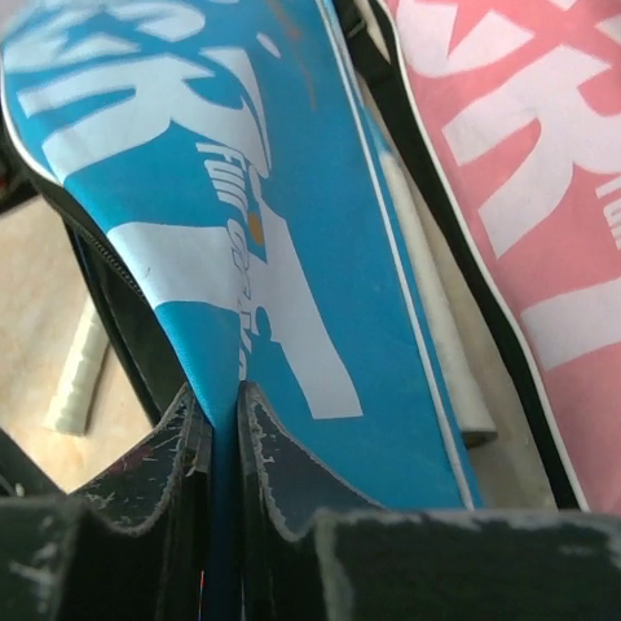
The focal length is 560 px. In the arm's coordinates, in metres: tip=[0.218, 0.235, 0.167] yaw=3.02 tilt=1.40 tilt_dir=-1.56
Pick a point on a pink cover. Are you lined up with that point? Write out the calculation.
Pink cover: pixel (617, 174)
Where the gripper would land if it went straight down: (411, 475)
Gap right in the image ≈ 0.109 m
Gap up in the image ≈ 0.105 m
Image right, in the arm's axes = (cos(yaw), sin(yaw)) = (cos(3.02), sin(3.02)) = (-0.993, 0.121)
Image up, in the arm's axes = (-sin(yaw), cos(yaw)) = (-0.121, -0.993)
Move = gap right * image right + gap up * image up = 0.109 * (-0.993, 0.121) + 0.105 * (-0.121, -0.993) = (-0.121, -0.091) m
New position = tip + move = (0.218, 0.235) + (-0.121, -0.091) = (0.097, 0.144) m
Distance to move = sqrt((-0.121)^2 + (-0.091)^2) = 0.151 m
Lined up (within 0.02 m)? 0.151 >= 0.02, so no
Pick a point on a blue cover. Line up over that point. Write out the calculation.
Blue cover: pixel (184, 109)
Where the gripper would land if it went straight down: (411, 475)
Gap right in the image ≈ -0.006 m
Gap up in the image ≈ 0.095 m
Image right, in the arm's axes = (cos(yaw), sin(yaw)) = (cos(3.02), sin(3.02)) = (-0.993, 0.121)
Image up, in the arm's axes = (-sin(yaw), cos(yaw)) = (-0.121, -0.993)
Move = gap right * image right + gap up * image up = -0.006 * (-0.993, 0.121) + 0.095 * (-0.121, -0.993) = (-0.006, -0.095) m
New position = tip + move = (0.218, 0.235) + (-0.006, -0.095) = (0.212, 0.140) m
Distance to move = sqrt((-0.006)^2 + (-0.095)^2) = 0.095 m
Lined up to begin with (within 0.02 m)? 0.095 >= 0.02, so no
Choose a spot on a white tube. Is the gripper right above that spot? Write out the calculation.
White tube: pixel (69, 406)
Where the gripper would land if it went straight down: (411, 475)
Gap right in the image ≈ -0.245 m
Gap up in the image ≈ 0.080 m
Image right, in the arm's axes = (cos(yaw), sin(yaw)) = (cos(3.02), sin(3.02)) = (-0.993, 0.121)
Image up, in the arm's axes = (-sin(yaw), cos(yaw)) = (-0.121, -0.993)
Move = gap right * image right + gap up * image up = -0.245 * (-0.993, 0.121) + 0.080 * (-0.121, -0.993) = (0.234, -0.109) m
New position = tip + move = (0.218, 0.235) + (0.234, -0.109) = (0.452, 0.126) m
Distance to move = sqrt(0.234^2 + (-0.109)^2) = 0.258 m
Lined up (within 0.02 m)? 0.258 >= 0.02, so no
